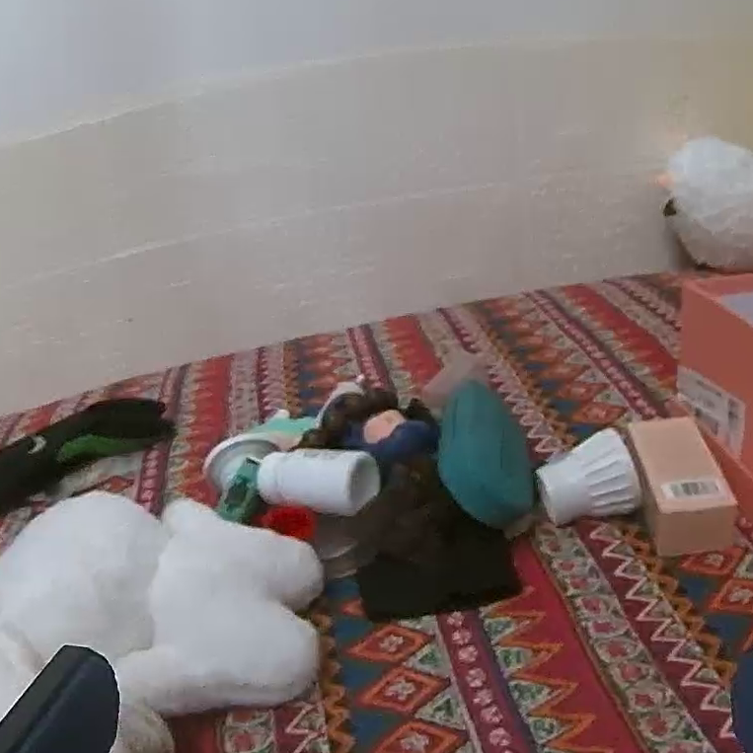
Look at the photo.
Imagine looking back at the camera from the far side of the scene. Would the white ribbed cup be on your left or right compared to the white fluffy ball? right
If this photo were rotated 180 degrees, would the black-green sock at (65,454) end up left of centre? no
Rotate this picture by 180°. Which side is the doll on relative to the white fluffy ball, right or left? right
In image coordinates where x increases rightward, what sign, negative or positive, does the horizontal displacement from the black-green sock at (65,454) to the white ribbed cup have? positive
After flipping this image so left swaps with right, is the small pink carton at (682,489) on the left or right? left
Would the left-right distance between the teal pouch and the white tube start shrinking if the teal pouch rolled toward the right of the picture? no
